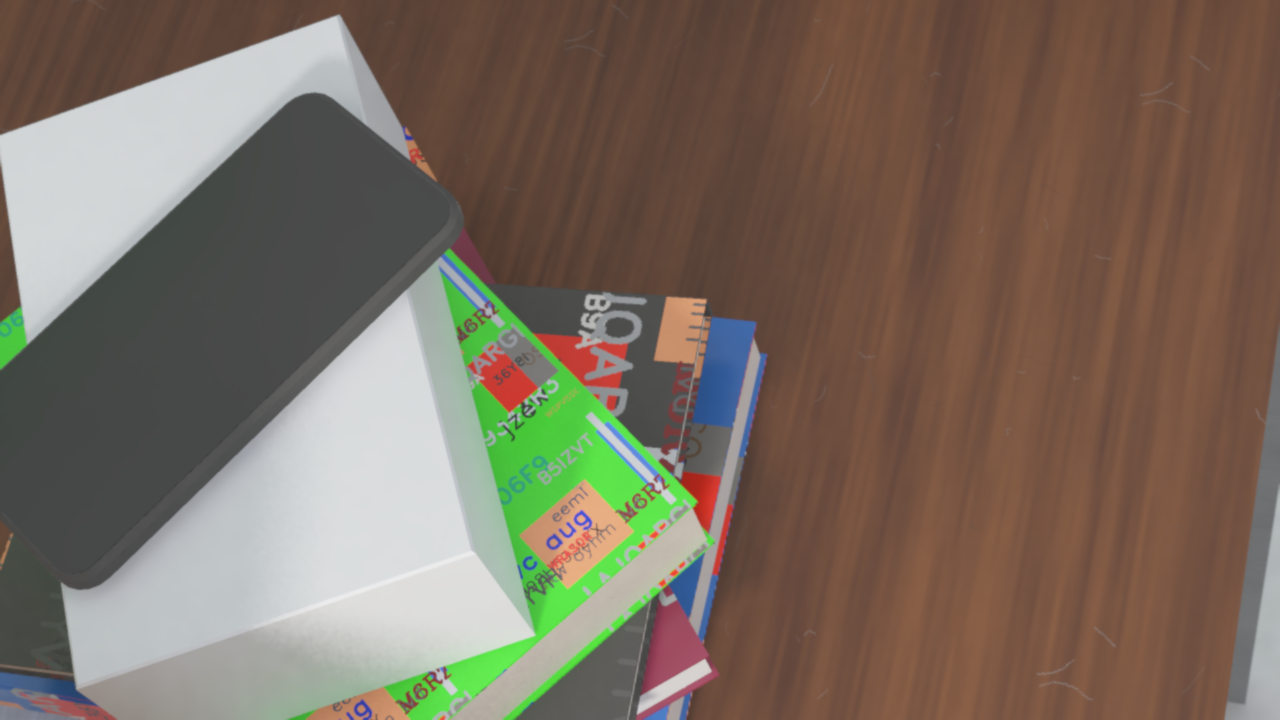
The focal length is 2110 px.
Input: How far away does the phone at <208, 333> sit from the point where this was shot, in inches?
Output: ~22.4 inches
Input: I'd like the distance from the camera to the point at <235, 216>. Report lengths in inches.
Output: ~23.0 inches
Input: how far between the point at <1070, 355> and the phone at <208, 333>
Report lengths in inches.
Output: ~11.1 inches
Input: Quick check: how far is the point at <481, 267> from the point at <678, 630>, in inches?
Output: ~5.7 inches
